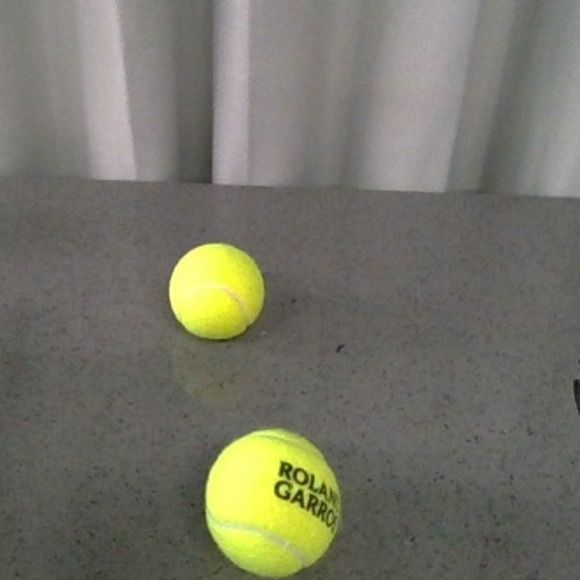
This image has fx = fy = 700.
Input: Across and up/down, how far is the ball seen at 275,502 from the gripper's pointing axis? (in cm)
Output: Shift 1.8 cm to the right and 21.7 cm down.
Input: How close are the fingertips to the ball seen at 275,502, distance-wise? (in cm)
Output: 25.3 cm in a straight line.
